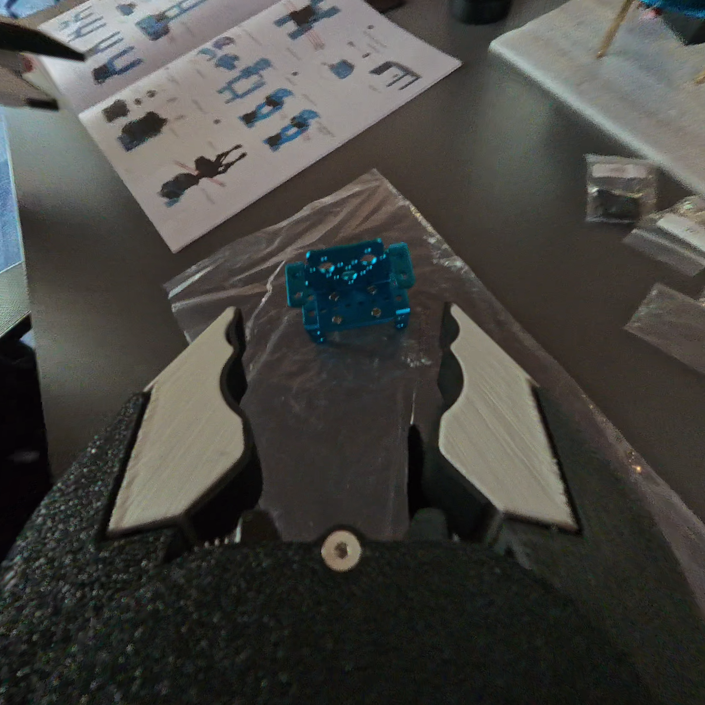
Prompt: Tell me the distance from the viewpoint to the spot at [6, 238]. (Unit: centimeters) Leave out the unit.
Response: 127.9

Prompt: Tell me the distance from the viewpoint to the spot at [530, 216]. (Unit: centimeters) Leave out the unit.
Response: 21.9

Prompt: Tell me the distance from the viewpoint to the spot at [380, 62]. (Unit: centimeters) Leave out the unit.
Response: 28.6

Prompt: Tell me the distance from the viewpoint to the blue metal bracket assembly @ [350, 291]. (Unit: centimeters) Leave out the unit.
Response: 17.9

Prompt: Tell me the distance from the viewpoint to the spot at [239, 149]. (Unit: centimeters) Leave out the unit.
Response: 26.7

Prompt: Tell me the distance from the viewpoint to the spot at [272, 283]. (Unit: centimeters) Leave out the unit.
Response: 22.0

